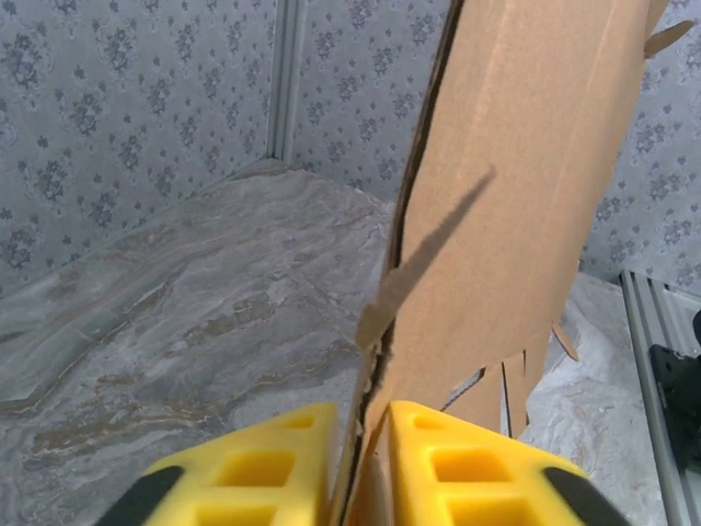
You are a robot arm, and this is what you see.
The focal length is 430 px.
How far into the scene is the surface at (200, 353), counting from the camera? Answer in centimeters.
Answer: 45.8cm.
What depth would a depth sensor at the camera report for the surface at (344, 172)? Answer in centimeters.
Answer: 91.7cm.
Would you say the surface at (330, 330) or the surface at (530, 443) is farther from the camera?
Answer: The surface at (330, 330).
From the camera's point of view, is the surface at (589, 416) or the surface at (377, 104) farther away?
Answer: The surface at (377, 104).
need distance the surface at (200, 353) to the surface at (344, 172)
Answer in centimeters.
Answer: 56.1cm.
Say the depth of the surface at (45, 304). Answer in centimeters.
Answer: 47.2cm.
From the surface at (377, 104), how far is the surface at (330, 330)? Answer in centimeters.
Answer: 48.9cm.
